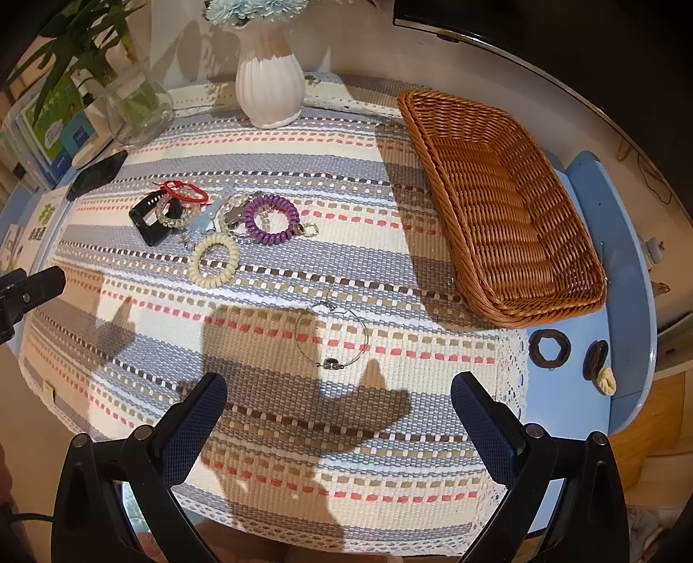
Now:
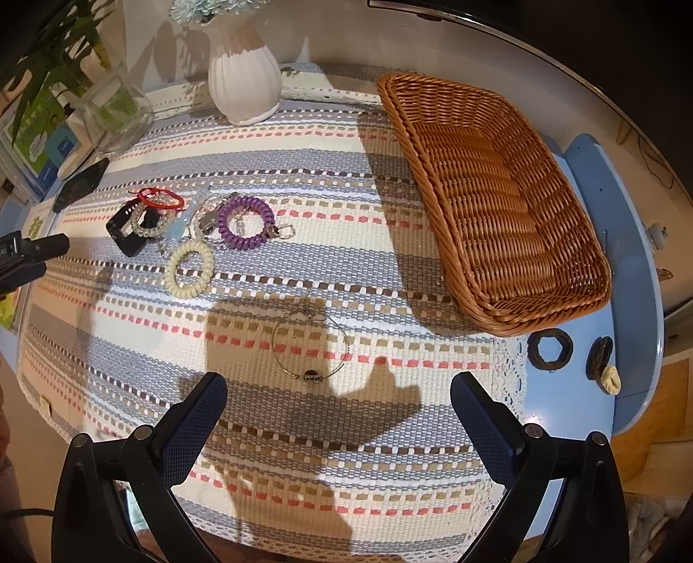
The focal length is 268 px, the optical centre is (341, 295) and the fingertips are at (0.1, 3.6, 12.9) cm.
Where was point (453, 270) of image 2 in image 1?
[467, 268]
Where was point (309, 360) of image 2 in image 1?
[330, 349]
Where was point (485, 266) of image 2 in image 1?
[491, 269]
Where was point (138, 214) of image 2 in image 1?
[163, 204]
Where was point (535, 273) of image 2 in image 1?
[536, 279]
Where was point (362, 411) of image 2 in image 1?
[379, 399]
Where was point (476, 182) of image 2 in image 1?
[484, 193]
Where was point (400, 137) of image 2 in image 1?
[419, 149]
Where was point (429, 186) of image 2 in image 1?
[445, 194]
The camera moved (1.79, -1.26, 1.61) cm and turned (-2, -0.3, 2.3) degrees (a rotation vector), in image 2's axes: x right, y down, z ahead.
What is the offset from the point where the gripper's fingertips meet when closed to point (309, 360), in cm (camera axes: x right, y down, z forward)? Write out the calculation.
In image 1: (330, 349)
Lens distortion: small
Without the rotation = (330, 349) rotated by (2, 0.3, -2.3) degrees = (333, 340)
Shift in x = 333 − 309 = 24 px
Pixels from centre = 333 − 341 = -8 px
Depth = (focal length × move right − pixels from centre × move ahead) / shift = (268 × 1.79 − (-8) × 1.61) / 24 = (479.72 − (-12.88)) / 24 = 492.6 / 24 = 20.5 cm
Right of the camera = (x − centre x) × depth / focal length = (309 − 341) × 20.5 / 268 = -2.4 cm
Down from the camera = (y − centre y) × depth / focal length = (360 − 295) × 20.5 / 268 = 5.0 cm
Offset = (right, down, depth) − fingertips = (-2.4, 5.0, 20.5) − (0.1, 3.6, 12.9) = (-2.5, 1.4, 7.6) cm
If I closed now, would that point be between the fingertips? no
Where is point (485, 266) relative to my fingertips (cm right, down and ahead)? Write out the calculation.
In image 1: (491, 269)
Lens distortion: large, but it has little effect on this depth
Without the rotation = (491, 269) rotated by (2, 0.3, -2.3) degrees = (492, 253)
Shift in y = 253 − 266 = -13 px
Pixels from centre = 253 − 295 = -42 px
Depth = (focal length × move down − pixels from centre × move ahead) / shift = (268 × (-1.26) − (-42) × 1.61) / (-13) = (-337.68 − (-67.62)) / (-13) = -270.06 / (-13) = 20.8 cm
Right of the camera ≈ 12.5 cm
Down from the camera ≈ -2.6 cm
Offset = (right, down, depth) − fingertips = (12.5, -2.6, 20.8) − (0.1, 3.6, 12.9) = (12.4, -6.2, 7.9) cm
If I closed now, would that point be between the fingertips? no
